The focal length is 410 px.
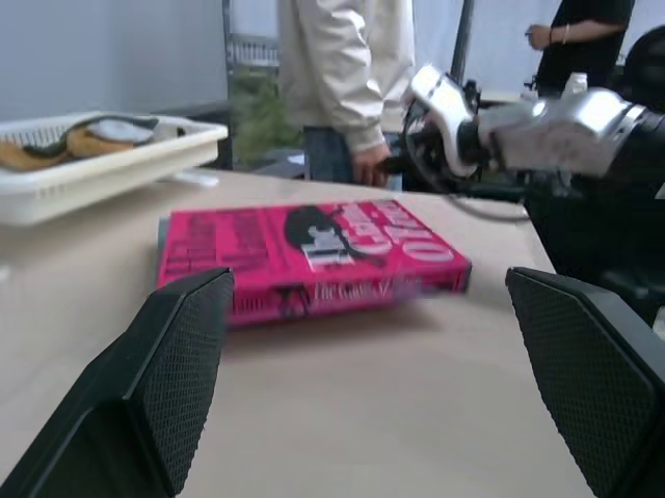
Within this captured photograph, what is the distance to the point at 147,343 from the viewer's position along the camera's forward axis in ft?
0.21

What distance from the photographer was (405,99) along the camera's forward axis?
394 millimetres

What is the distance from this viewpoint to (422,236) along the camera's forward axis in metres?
0.35

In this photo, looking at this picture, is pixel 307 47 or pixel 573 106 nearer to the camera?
pixel 573 106

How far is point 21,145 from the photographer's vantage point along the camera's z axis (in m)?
0.56

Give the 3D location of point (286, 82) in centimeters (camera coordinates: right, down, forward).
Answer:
(-10.3, -37.5, 90.7)

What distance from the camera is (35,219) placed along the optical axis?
0.39m

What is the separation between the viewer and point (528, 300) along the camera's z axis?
0.09 meters

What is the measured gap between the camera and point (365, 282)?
29.9 centimetres

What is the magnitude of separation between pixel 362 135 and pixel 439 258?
1.931ft

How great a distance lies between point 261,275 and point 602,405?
24.3 centimetres

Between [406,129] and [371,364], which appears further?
[406,129]

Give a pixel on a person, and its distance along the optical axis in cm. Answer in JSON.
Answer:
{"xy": [343, 73], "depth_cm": 82.3}

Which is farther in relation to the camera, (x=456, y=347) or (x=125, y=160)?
(x=125, y=160)

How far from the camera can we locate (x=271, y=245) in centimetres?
33.5

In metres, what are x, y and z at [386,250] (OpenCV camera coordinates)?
(0.043, 0.000, 0.332)

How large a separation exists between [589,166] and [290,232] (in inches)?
9.79

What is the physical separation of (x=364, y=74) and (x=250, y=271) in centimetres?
65.8
